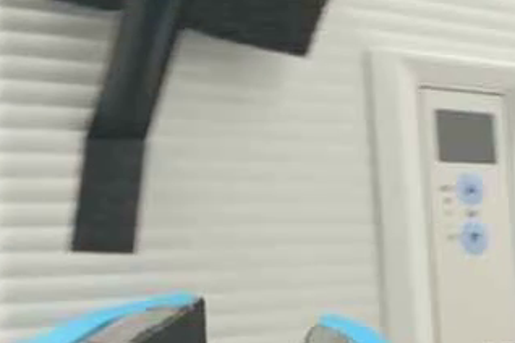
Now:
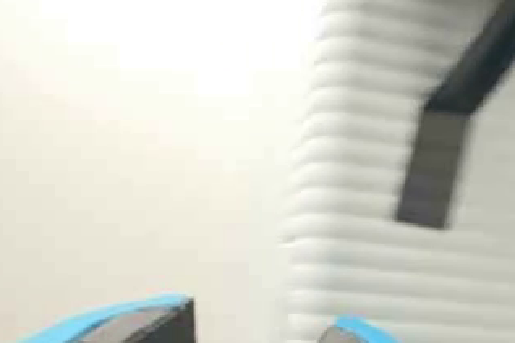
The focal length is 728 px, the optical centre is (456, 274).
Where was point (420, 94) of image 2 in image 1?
[80, 125]
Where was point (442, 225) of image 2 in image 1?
[132, 248]
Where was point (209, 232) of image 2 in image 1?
out of view
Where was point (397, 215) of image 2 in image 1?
[77, 246]
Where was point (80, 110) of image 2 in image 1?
out of view
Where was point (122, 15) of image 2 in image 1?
out of view
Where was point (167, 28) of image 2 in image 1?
out of view
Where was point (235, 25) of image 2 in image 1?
out of view
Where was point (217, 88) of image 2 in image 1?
out of view
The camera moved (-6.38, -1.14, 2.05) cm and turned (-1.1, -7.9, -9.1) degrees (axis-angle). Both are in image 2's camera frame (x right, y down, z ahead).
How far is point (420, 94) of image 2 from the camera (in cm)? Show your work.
In image 1: (80, 125)
Lens distortion: small
Corrected for the turn = (80, 125) rotated by (1.1, 7.9, 9.1) degrees = (225, 72)
Parallax in x = 225 - 420 = -195 px
Pixels from centre = 225 - 456 = -231 px
Depth = (focal length × move right - pixels from centre × move ahead) / parallax = (728 × (-6.38) - (-231) × 2.05) / (-195) = (-4644.64 - (-473.55)) / (-195) = -4171.09 / (-195) = 21.4 cm
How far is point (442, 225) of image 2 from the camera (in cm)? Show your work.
In image 1: (132, 248)
Lens distortion: small
Corrected for the turn = (132, 248) rotated by (1.1, 7.9, 9.1) degrees = (254, 195)
Parallax in x = 254 - 442 = -188 px
Pixels from centre = 254 - 456 = -202 px
Depth = (focal length × move right - pixels from centre × move ahead) / parallax = (728 × (-6.38) - (-202) × 2.05) / (-188) = (-4644.64 - (-414.1)) / (-188) = -4230.54 / (-188) = 22.5 cm
